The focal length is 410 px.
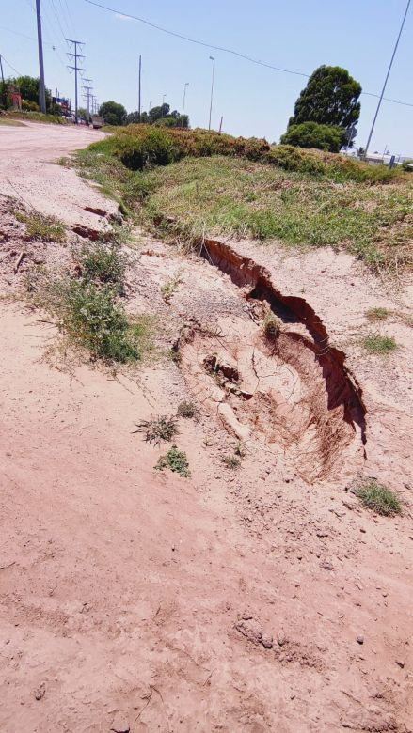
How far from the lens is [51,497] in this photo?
3215mm

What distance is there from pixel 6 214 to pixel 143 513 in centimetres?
599

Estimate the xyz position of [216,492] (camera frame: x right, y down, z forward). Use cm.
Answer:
(9, 112, 362)

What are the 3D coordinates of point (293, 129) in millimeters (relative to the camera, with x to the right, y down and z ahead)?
(5787, -15881, 27375)

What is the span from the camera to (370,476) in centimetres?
385

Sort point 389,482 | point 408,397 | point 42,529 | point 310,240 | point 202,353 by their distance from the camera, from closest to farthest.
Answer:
point 42,529 → point 389,482 → point 408,397 → point 202,353 → point 310,240

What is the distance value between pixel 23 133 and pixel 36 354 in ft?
66.4

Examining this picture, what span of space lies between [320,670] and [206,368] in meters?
4.16

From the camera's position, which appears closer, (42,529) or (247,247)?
(42,529)

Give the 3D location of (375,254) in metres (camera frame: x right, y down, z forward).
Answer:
(3.24, -2.15, 7.83)

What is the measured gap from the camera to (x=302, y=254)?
28.1ft

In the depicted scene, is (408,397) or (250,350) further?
(250,350)

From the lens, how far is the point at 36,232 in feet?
22.5

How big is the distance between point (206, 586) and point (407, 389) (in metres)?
3.31

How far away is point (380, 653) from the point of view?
8.52 feet

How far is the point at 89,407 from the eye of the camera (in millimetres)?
4184

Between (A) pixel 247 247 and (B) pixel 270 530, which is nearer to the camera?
(B) pixel 270 530

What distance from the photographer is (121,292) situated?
6.68m

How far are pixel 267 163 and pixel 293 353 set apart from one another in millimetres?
14328

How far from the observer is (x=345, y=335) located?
5.97m

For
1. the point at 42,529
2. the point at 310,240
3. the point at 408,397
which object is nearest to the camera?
the point at 42,529

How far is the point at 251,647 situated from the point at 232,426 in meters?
2.40

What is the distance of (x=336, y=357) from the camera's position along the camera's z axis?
19.1ft
